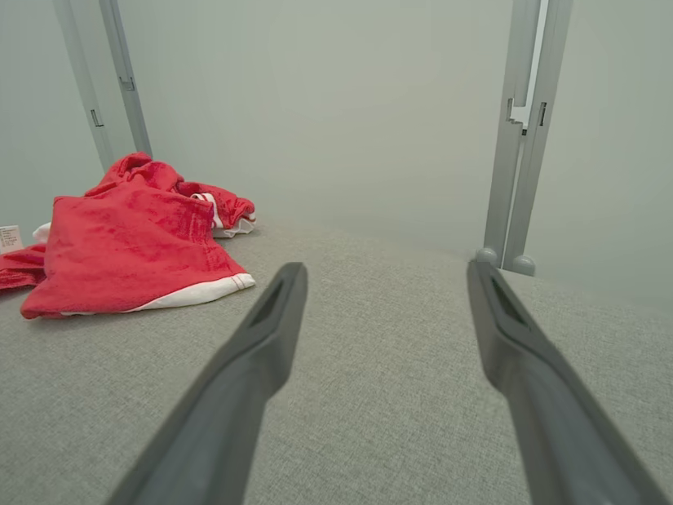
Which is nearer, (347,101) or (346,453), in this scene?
(346,453)

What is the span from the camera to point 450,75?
64.1cm

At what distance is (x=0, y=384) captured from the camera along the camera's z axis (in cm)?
31.3

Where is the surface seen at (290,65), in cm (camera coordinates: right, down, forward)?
(-9.2, -38.0, 81.8)

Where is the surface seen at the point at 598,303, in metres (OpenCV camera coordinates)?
(0.247, 0.048, 0.359)

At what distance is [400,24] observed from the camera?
0.654 meters

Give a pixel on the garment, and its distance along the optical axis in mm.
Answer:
(128, 243), 401 mm

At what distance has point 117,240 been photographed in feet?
1.319

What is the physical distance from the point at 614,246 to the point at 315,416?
579mm

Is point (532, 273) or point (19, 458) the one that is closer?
point (19, 458)

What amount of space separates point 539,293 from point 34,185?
3.112ft

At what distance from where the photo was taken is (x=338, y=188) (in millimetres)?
876

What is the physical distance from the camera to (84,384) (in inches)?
11.95

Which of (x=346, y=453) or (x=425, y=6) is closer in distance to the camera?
(x=346, y=453)

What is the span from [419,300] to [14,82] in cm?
87.1

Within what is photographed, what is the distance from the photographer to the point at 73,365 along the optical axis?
323 millimetres

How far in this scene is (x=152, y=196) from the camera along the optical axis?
1.447 ft

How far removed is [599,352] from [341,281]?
0.226 m
